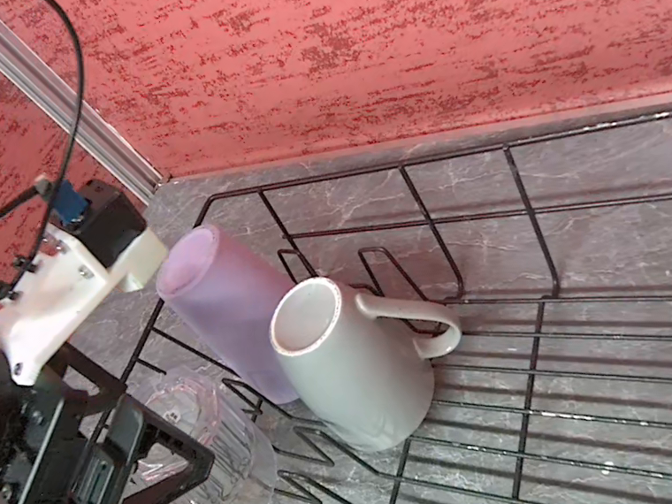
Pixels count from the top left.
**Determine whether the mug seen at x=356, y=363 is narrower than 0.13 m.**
Yes

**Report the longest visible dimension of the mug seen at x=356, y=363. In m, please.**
0.121 m

